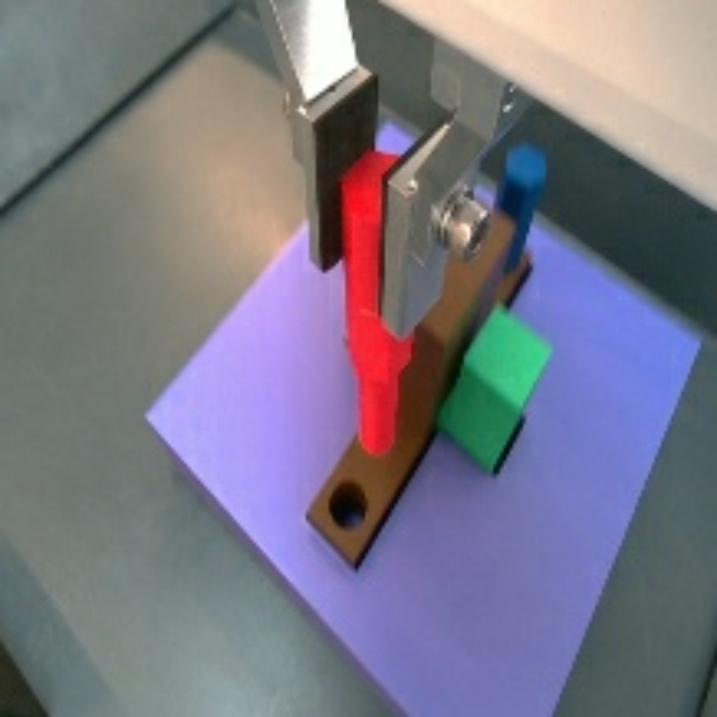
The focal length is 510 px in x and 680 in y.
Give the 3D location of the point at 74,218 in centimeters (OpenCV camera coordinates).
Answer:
(-22.8, -8.4, 40.5)

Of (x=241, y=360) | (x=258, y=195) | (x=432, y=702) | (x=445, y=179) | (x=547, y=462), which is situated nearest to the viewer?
(x=445, y=179)

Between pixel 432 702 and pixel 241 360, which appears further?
pixel 241 360

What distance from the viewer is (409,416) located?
26.4cm

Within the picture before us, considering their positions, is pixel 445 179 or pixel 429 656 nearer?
pixel 445 179

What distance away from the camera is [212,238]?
0.398 m

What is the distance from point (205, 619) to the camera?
0.948 ft

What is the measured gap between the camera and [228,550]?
30.5cm

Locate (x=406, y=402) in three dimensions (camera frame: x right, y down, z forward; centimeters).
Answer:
(2.4, 1.7, 26.0)

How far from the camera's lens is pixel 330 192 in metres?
0.144

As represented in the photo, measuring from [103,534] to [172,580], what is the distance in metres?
0.051

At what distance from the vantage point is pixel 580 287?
0.319 metres

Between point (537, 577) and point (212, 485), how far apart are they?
16.8cm

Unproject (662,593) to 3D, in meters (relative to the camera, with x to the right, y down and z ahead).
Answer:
(0.179, 0.104, 0.300)

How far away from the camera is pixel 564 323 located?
308mm

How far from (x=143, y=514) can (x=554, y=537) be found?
23.9cm

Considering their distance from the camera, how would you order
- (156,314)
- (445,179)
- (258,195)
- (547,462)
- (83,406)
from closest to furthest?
(445,179), (547,462), (83,406), (156,314), (258,195)

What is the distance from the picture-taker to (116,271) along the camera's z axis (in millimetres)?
385

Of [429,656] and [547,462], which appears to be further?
[547,462]

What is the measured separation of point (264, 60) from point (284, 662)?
0.396 metres

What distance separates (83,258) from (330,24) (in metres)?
0.332

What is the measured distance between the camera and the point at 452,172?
0.112 meters

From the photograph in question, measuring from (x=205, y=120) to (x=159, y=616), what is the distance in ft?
1.032
